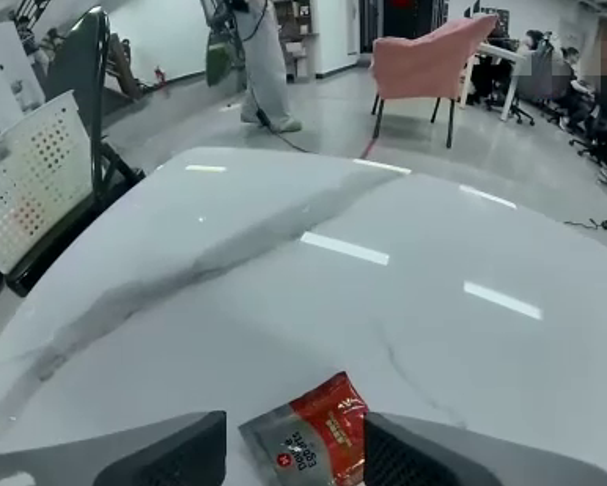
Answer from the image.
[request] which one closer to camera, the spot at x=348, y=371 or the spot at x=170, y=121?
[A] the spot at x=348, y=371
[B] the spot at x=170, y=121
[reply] [A] the spot at x=348, y=371
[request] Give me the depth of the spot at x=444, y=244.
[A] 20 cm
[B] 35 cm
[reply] [A] 20 cm
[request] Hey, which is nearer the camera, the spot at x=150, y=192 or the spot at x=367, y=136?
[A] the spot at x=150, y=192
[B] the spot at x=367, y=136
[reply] [A] the spot at x=150, y=192
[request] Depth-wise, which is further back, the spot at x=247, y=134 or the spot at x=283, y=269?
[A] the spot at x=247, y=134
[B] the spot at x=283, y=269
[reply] [A] the spot at x=247, y=134
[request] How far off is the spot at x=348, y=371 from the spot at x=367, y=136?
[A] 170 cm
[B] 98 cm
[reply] [A] 170 cm
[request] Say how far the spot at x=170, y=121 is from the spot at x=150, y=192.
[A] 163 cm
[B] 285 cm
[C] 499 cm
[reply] [B] 285 cm
